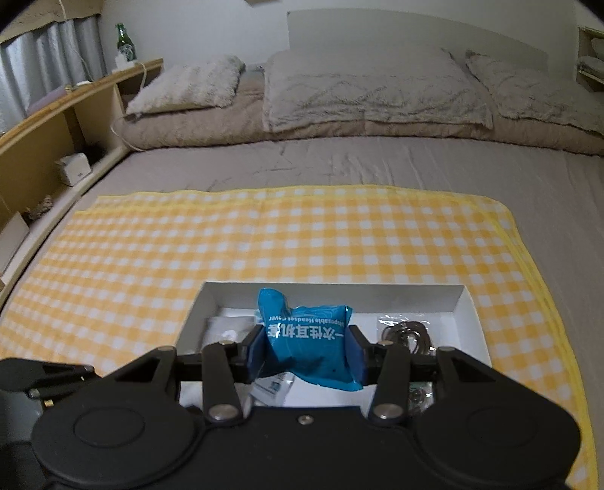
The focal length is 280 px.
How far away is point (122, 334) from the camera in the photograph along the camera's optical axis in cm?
33.2

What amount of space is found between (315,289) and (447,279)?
0.637 ft

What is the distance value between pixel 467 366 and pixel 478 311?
0.302 meters

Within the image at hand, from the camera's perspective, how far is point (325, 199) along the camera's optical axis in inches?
20.01

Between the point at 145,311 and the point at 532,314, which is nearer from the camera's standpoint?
the point at 532,314

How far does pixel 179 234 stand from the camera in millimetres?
486

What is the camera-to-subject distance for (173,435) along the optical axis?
0.144ft

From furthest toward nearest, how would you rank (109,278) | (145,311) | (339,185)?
(339,185) → (109,278) → (145,311)

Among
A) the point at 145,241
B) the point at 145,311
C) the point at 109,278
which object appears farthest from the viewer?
the point at 145,241

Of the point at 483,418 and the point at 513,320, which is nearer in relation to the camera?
the point at 483,418

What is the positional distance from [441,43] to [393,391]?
4.123 ft

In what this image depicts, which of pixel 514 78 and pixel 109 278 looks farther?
pixel 514 78

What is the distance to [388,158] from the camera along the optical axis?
2.052ft

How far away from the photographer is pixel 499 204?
0.452 metres

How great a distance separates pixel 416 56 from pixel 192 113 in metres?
0.777

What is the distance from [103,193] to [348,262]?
2.283 feet

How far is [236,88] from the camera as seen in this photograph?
2.554 ft

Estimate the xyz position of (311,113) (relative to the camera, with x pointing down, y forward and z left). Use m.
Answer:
(-0.414, 0.710, -0.010)

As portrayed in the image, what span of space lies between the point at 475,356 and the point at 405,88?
763mm

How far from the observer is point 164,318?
13.99 inches

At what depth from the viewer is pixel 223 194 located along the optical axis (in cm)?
56.2

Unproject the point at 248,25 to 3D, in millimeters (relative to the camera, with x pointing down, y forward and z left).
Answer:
(-929, 792, 235)

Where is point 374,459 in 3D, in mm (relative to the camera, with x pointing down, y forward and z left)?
(37, 42, -12)
